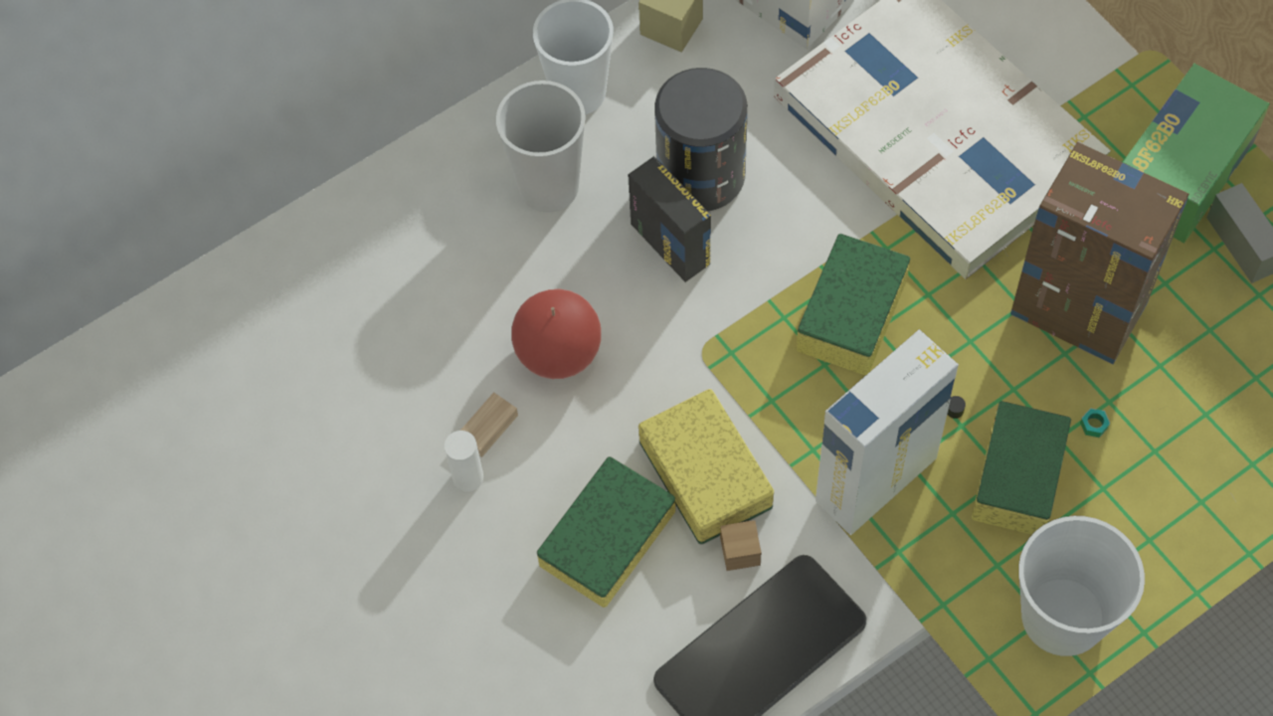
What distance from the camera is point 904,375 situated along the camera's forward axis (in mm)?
1559

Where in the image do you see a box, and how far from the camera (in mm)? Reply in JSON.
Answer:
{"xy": [1198, 140], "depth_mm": 1759}

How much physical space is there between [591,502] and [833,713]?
963 millimetres

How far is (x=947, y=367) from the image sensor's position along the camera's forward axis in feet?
5.119

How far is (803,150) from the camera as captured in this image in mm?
1840

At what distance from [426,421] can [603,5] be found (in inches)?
19.73

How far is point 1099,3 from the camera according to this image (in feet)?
7.476

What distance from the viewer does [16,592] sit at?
66.26 inches

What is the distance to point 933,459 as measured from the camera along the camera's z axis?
5.594ft

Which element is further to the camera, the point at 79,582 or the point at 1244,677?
the point at 1244,677

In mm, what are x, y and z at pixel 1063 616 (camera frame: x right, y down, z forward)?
(321, 194, 1645)

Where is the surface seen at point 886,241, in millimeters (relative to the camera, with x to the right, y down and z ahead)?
(205, -96, 1798)

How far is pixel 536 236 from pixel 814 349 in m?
0.253

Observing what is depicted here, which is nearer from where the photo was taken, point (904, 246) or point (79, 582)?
point (79, 582)

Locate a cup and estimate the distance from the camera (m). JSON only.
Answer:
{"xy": [540, 130], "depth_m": 1.801}

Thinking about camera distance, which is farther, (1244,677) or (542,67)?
(1244,677)

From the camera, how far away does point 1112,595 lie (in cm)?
162.2

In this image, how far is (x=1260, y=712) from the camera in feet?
8.311

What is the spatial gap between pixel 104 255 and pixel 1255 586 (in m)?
1.446
